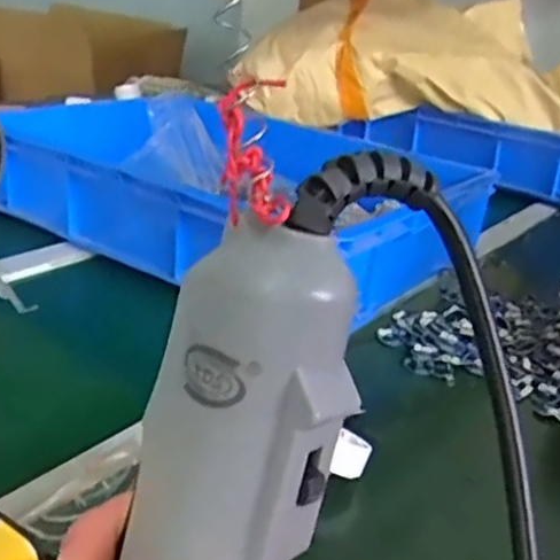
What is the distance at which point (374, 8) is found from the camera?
4.868 ft

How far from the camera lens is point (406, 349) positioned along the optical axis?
729 millimetres

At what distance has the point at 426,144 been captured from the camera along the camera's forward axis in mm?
1418

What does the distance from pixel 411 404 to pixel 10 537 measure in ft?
1.459

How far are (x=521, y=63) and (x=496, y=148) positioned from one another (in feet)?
0.746

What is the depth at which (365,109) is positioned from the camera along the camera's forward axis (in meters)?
1.362

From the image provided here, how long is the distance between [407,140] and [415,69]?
0.201 m

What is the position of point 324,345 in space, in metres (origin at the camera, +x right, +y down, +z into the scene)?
(0.009, 0.013, 0.147)

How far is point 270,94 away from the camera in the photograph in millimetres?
1329

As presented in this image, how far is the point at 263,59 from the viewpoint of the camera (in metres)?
1.317

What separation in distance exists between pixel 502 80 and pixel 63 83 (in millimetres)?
1552

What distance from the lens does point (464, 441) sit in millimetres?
613

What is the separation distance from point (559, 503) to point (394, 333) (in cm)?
24.5

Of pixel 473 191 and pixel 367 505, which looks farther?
pixel 473 191

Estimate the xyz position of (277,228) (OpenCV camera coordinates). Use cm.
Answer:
(-0.1, -1.0, 14.5)

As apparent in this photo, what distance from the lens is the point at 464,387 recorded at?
2.239ft

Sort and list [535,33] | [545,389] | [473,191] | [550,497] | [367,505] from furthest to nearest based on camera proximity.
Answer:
[535,33] → [473,191] → [545,389] → [550,497] → [367,505]

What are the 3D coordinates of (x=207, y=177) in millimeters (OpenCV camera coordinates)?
(-93, -130, 928)

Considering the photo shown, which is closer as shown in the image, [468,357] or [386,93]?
[468,357]

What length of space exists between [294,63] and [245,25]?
4.483 feet

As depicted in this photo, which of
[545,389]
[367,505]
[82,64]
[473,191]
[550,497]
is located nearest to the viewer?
[367,505]

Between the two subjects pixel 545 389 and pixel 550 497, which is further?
pixel 545 389

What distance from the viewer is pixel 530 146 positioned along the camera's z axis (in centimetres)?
123.2
